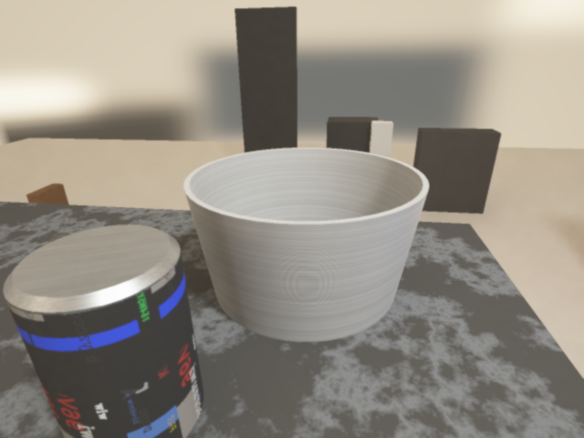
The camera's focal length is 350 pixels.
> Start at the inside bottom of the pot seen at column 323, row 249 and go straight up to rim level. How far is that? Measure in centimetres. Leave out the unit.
10.0
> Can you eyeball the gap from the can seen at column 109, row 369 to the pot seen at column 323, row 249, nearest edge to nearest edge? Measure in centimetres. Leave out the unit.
4.0
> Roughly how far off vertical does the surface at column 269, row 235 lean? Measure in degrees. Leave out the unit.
8
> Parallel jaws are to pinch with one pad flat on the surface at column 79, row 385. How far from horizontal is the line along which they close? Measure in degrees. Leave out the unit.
0
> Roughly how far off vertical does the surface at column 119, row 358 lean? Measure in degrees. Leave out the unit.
0
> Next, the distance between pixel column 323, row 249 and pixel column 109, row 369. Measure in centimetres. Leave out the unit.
12.7
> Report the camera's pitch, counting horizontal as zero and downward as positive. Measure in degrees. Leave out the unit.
24
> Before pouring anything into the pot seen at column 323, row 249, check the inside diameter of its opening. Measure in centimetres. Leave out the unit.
18.9
